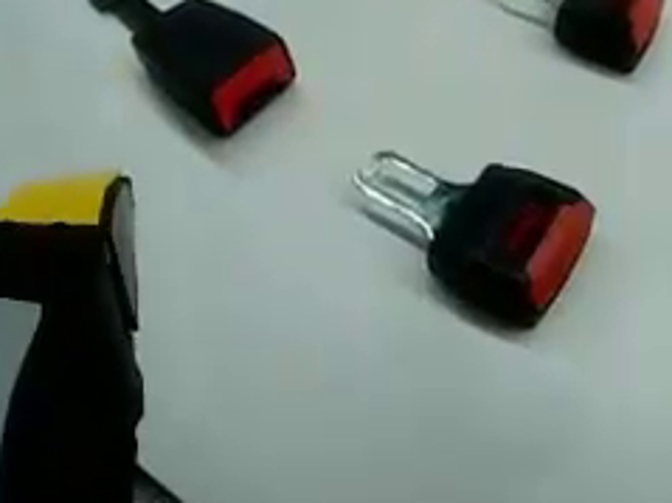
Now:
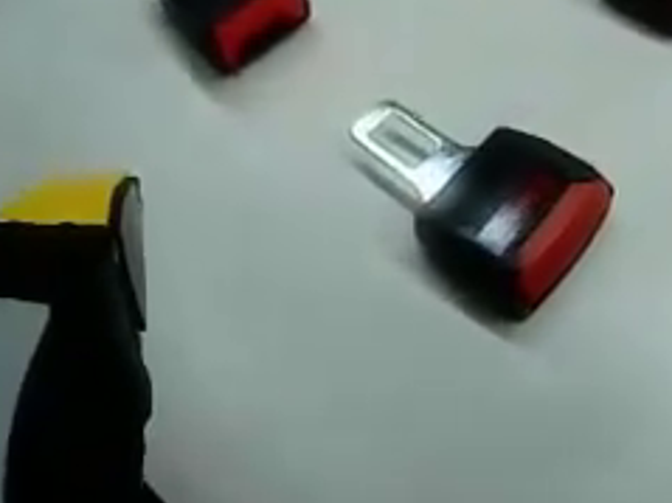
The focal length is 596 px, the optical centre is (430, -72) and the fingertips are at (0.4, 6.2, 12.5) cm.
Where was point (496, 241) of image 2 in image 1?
[503, 261]
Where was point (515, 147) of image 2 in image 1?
[507, 180]
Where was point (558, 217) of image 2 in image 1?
[553, 237]
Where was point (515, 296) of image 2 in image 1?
[525, 307]
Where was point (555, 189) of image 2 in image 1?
[548, 213]
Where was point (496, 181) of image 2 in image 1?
[495, 210]
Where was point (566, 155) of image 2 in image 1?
[553, 183]
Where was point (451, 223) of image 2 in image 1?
[460, 250]
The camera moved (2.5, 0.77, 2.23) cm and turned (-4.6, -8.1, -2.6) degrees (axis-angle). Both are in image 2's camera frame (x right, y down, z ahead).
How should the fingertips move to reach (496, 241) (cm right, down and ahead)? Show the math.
In image 1: (503, 261)
Lens distortion: large, but it mostly cancels out here
With the camera's turn undone = (503, 261) rotated by (4.6, 8.1, 2.6) degrees = (572, 213)
Shift in x = 572 - 496 = 76 px
Pixels from centre = 572 - 430 = 142 px
Depth = (focal length * move right - pixels from centre * move ahead) / shift = (596 * 2.5 - 142 * 2.23) / 76 = (1490 - 316.66) / 76 = 1173.34 / 76 = 15.4 cm
Right of the camera ≈ 1.9 cm
Down from the camera ≈ 9.0 cm
Offset = (right, down, depth) - fingertips = (1.9, 9.0, 15.4) - (0.4, 6.2, 12.5) = (1.5, 2.8, 2.9) cm
Between the fingers? no
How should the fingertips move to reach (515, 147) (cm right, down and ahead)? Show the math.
In image 1: (507, 180)
Lens distortion: large, but it mostly cancels out here
With the camera's turn undone = (507, 180) rotated by (4.6, 8.1, 2.6) degrees = (581, 136)
Shift in x = 581 - 515 = 66 px
Pixels from centre = 581 - 430 = 151 px
Depth = (focal length * move right - pixels from centre * move ahead) / shift = (596 * 2.5 - 151 * 2.23) / 66 = (1490 - 336.73) / 66 = 1153.27 / 66 = 17.5 cm
Right of the camera ≈ 2.7 cm
Down from the camera ≈ 6.8 cm
Offset = (right, down, depth) - fingertips = (2.7, 6.8, 17.5) - (0.4, 6.2, 12.5) = (2.3, 0.6, 5.0) cm
Between the fingers? no
